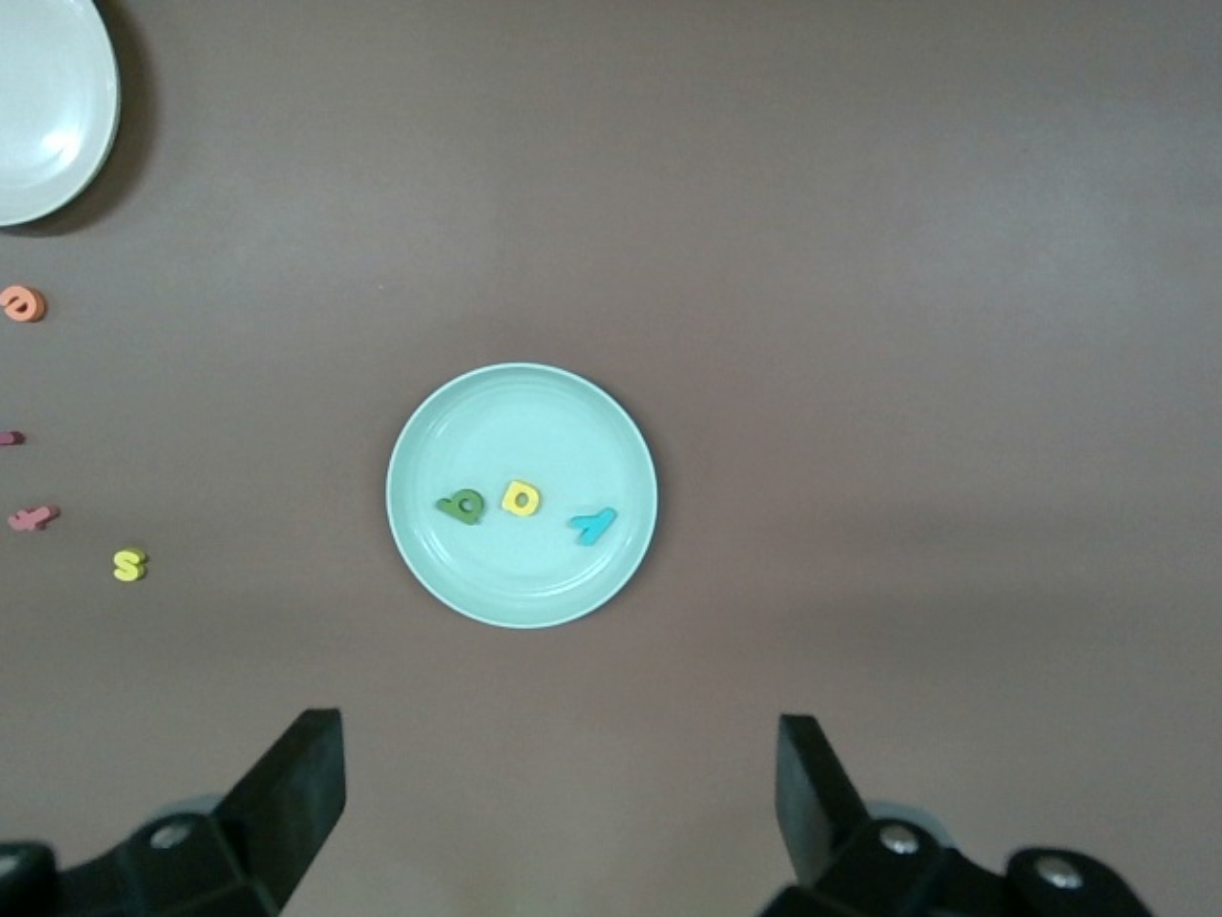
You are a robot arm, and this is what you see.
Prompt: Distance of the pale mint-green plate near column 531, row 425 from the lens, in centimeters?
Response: 55.0 cm

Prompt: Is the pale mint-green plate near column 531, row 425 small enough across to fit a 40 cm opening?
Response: yep

